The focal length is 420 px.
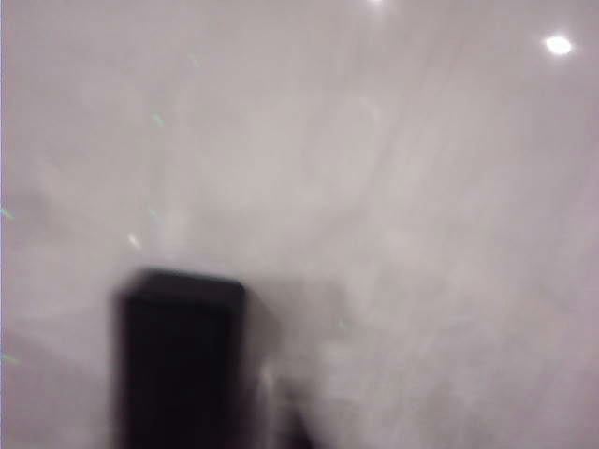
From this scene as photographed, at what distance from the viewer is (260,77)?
168 mm

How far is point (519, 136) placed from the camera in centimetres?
16.5

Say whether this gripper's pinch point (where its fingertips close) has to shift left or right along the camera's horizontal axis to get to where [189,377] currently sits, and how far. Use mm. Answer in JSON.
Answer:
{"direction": "left", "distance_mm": 37}

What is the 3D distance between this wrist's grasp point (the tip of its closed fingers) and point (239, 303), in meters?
0.07

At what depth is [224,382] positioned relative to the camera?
172 millimetres

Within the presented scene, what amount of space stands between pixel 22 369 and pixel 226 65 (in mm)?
186

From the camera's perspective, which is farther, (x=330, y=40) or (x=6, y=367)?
(x=6, y=367)

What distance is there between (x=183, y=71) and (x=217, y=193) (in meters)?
0.05

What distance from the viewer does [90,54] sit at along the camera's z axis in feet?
0.56

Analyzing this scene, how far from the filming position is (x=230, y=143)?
0.18 meters

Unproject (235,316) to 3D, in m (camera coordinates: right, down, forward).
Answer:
(-0.028, 0.037, 0.169)

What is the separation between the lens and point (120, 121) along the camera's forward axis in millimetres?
178

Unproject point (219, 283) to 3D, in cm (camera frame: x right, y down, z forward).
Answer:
(-3.8, 2.6, 18.6)

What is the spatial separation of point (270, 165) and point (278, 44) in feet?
0.15

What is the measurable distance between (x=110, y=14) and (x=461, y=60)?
0.14 metres

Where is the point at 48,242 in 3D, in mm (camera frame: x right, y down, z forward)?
(-118, 9, 197)

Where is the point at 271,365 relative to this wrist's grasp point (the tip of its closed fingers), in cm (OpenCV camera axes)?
(-0.6, 2.2, 9.0)

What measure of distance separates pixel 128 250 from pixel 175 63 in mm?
84

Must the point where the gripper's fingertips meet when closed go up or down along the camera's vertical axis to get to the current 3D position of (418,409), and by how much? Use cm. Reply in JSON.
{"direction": "down", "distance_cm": 4.1}

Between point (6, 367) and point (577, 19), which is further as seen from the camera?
point (6, 367)

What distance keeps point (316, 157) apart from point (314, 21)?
5.1 cm

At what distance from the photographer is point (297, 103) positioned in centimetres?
16.9

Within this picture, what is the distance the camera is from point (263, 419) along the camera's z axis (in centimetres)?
20.1

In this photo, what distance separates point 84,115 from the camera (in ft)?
0.59
